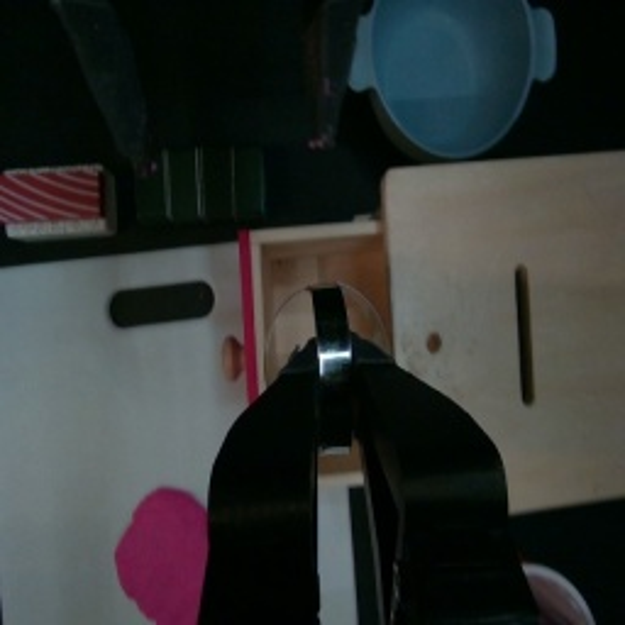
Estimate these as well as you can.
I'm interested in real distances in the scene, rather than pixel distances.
[INFO] measured distance pixel (18, 430) to pixel (145, 333): 0.114 m.
[INFO] viewer distance to pixel (18, 430): 0.300 m.
[INFO] camera-to-pixel (181, 399) distance: 0.310 m.
[INFO] pixel (255, 155) z-depth: 0.284 m.
[INFO] nearer item, pixel (462, 372) vs pixel (211, 240): Pixel (462, 372).
[INFO] pixel (191, 172) z distance from camera: 0.279 m.
[INFO] straight-line distance pixel (255, 155) to pixel (181, 399): 0.156 m.
[INFO] depth reading for pixel (145, 333): 0.307 m.
